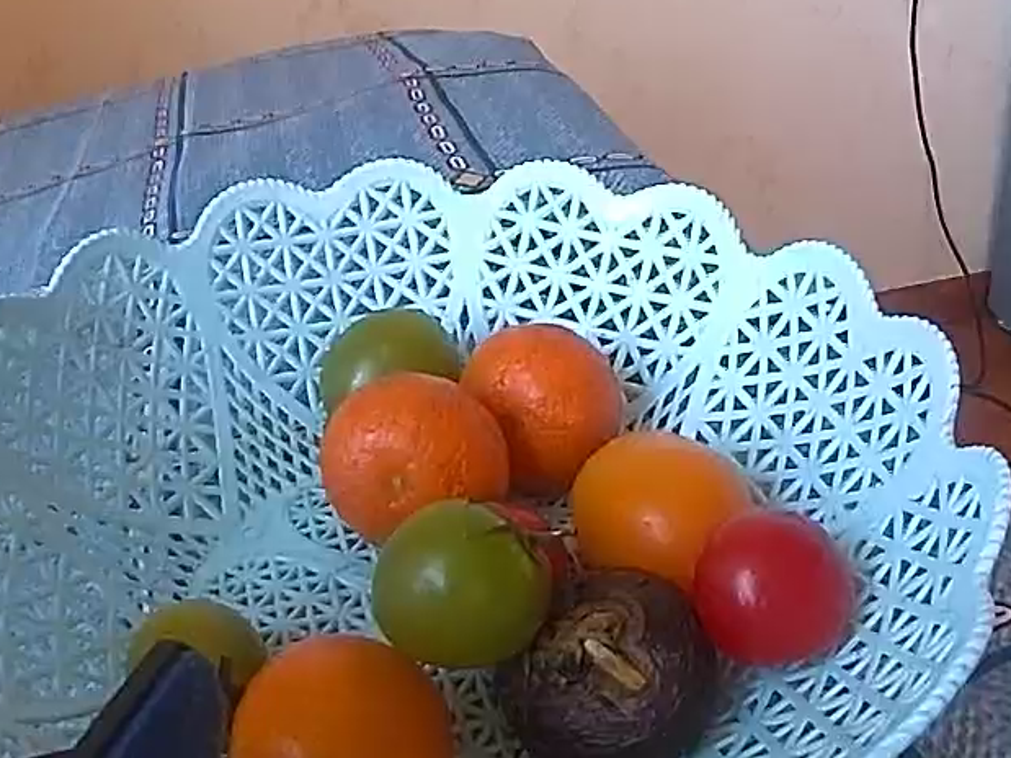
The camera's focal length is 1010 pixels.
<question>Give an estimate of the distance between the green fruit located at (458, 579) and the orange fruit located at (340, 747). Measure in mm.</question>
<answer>33</answer>
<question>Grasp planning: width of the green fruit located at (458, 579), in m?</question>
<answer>0.028</answer>
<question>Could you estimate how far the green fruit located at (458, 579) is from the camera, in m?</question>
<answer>0.157</answer>
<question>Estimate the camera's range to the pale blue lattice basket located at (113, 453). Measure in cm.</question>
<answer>21.3</answer>
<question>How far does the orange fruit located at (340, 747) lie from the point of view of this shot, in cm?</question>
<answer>13.9</answer>
